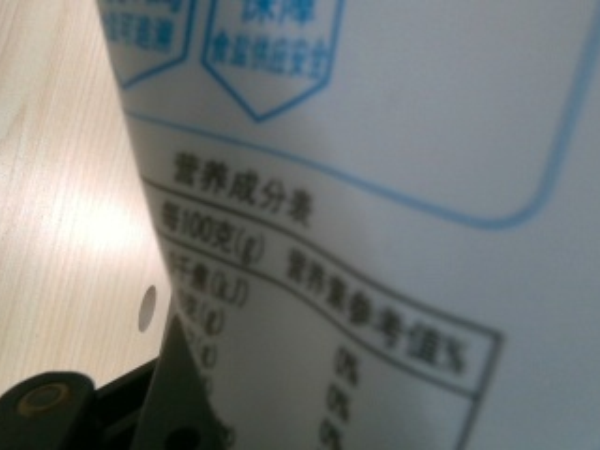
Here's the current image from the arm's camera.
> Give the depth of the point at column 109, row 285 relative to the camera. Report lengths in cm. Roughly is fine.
31
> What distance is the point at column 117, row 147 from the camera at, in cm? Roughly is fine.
28
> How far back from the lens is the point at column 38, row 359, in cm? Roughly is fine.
23
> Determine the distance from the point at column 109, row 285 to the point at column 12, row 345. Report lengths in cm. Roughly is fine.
11
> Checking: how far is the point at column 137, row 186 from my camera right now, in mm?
327
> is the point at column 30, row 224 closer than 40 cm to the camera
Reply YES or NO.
YES
